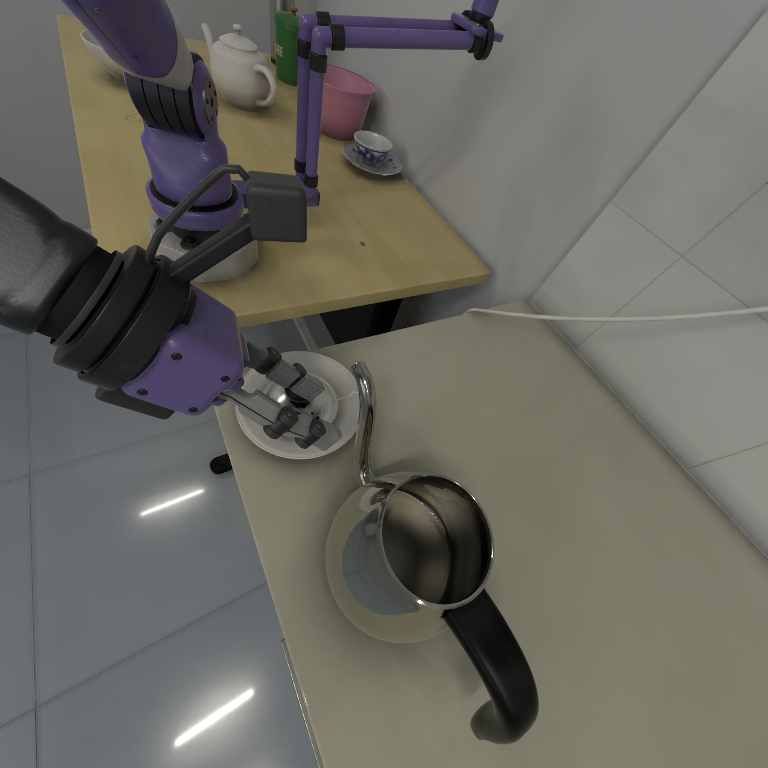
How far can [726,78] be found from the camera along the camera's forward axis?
0.367 meters

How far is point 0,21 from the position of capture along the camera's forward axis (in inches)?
37.30

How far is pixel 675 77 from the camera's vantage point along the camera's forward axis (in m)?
0.406

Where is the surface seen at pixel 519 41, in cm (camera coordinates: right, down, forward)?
(23.4, -59.2, 54.8)

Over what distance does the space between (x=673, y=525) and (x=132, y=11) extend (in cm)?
79.1

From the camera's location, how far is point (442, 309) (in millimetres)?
908

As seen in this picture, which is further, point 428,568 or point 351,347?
point 351,347

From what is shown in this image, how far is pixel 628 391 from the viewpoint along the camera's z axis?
0.546m

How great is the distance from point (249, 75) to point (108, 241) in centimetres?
61.5

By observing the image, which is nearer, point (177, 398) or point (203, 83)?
point (177, 398)

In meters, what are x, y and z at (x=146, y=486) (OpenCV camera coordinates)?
(-0.780, 0.337, 1.041)

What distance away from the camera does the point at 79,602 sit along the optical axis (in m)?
0.857

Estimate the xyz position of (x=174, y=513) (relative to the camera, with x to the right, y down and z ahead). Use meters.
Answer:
(-0.674, 0.417, 1.020)

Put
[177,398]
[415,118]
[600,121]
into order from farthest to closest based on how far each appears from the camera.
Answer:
[415,118] > [600,121] > [177,398]

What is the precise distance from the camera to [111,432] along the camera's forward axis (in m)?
1.103

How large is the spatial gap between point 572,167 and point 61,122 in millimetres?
1730

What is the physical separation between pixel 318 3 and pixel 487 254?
1.059m

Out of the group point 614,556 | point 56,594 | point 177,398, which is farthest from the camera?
point 56,594

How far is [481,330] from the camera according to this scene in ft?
1.867

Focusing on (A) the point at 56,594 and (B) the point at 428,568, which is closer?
(B) the point at 428,568

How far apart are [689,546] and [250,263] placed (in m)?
0.764

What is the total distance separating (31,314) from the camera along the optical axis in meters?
0.119

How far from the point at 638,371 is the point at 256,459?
1.961 ft
